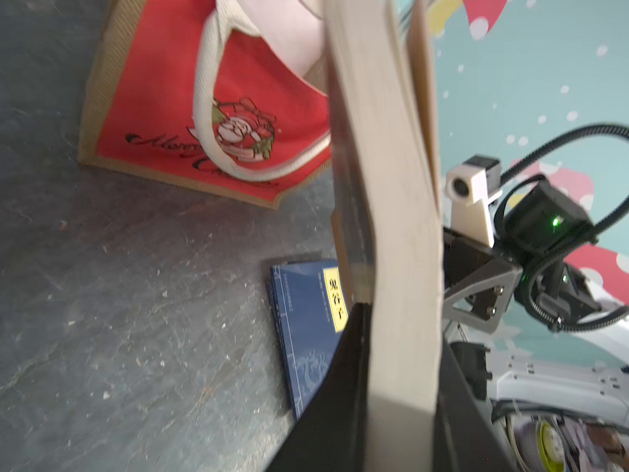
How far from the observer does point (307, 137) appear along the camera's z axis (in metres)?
0.29

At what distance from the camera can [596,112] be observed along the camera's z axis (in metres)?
0.54

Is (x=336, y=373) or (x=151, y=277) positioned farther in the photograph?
(x=151, y=277)

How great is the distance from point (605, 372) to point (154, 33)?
63.0 centimetres

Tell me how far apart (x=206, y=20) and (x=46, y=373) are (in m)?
0.29

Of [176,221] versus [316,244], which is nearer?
[176,221]

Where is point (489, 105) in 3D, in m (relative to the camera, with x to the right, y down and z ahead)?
(0.448, -0.311, 0.654)

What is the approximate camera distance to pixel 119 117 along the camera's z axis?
9.89 inches

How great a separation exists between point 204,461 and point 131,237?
0.23 m

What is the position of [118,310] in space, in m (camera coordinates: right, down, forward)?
(-0.195, 0.070, 0.292)

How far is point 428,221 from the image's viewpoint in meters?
0.06

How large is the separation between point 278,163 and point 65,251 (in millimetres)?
221

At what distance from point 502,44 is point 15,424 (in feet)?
3.16

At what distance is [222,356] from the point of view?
1.095 ft

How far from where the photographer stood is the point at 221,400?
32.0 centimetres

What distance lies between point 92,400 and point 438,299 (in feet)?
1.05

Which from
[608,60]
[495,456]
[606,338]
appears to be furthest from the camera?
[608,60]

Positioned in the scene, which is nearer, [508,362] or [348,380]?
[348,380]

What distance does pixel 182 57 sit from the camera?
0.672 feet

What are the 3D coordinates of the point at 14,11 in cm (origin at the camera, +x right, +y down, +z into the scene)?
(-32.3, -22.8, 31.1)

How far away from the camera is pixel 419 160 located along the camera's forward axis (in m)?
0.06

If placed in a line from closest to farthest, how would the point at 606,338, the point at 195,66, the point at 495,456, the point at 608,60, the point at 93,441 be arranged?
the point at 495,456
the point at 195,66
the point at 93,441
the point at 606,338
the point at 608,60

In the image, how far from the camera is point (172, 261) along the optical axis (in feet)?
1.10
